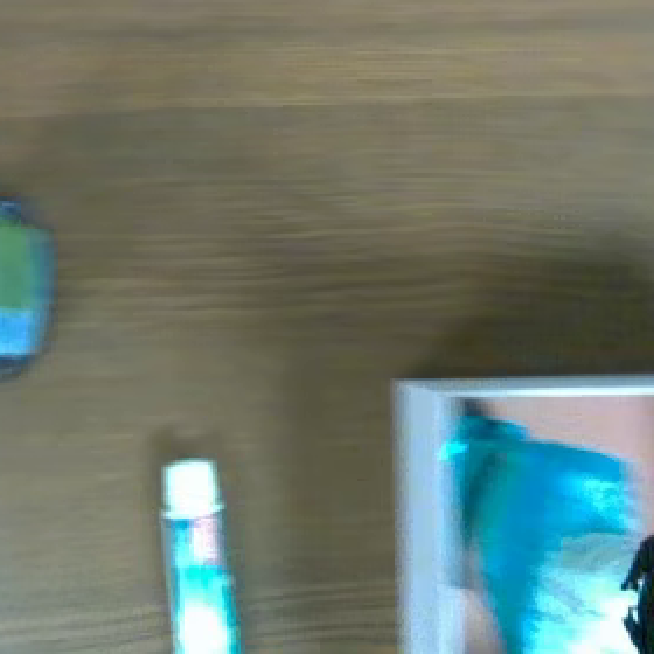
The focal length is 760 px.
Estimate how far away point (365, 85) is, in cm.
37.5
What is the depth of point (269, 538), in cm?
36.4
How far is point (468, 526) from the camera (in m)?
0.29
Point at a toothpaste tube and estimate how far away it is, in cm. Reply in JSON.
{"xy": [206, 641], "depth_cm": 34.5}
